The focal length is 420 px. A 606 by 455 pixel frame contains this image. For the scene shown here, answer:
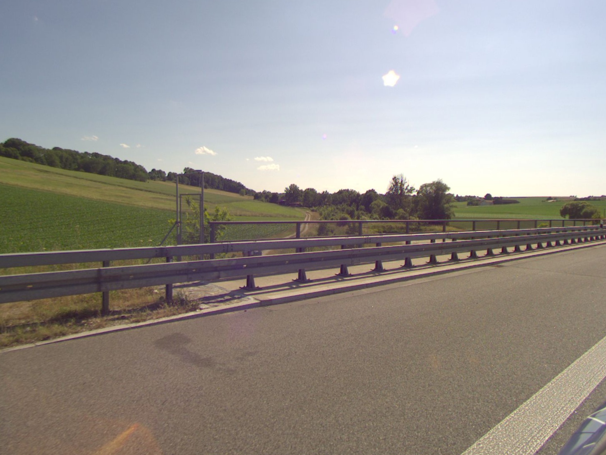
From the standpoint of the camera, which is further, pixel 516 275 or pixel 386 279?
pixel 516 275

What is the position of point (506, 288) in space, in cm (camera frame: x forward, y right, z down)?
(885, 409, 118)

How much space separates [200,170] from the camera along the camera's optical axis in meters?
8.37

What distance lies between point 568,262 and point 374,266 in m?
7.09

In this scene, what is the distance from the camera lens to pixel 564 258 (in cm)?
1514

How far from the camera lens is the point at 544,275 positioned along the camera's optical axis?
10838 millimetres

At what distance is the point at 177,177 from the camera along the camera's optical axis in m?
8.96

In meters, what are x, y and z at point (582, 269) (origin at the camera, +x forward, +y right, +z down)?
(12.17, 7.62, 1.10)

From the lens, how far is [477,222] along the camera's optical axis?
16.5 meters

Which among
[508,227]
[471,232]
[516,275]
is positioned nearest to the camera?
[516,275]

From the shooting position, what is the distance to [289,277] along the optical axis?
28.7ft

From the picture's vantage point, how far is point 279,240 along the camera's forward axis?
9292 millimetres

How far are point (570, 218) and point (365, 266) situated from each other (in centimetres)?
2009

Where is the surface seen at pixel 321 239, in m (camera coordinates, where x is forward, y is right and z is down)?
(8.72, 0.36, 0.24)

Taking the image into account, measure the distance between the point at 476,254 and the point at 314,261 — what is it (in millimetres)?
7995

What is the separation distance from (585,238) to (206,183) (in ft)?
84.5

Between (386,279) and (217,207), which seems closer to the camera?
(386,279)

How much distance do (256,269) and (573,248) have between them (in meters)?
17.3

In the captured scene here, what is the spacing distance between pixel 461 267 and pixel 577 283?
104 inches

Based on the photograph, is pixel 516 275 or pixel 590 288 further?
pixel 516 275

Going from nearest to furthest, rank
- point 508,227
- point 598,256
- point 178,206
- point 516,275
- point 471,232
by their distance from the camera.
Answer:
point 178,206, point 516,275, point 471,232, point 598,256, point 508,227

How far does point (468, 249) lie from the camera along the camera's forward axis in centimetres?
1296

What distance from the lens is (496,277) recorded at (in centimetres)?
1042
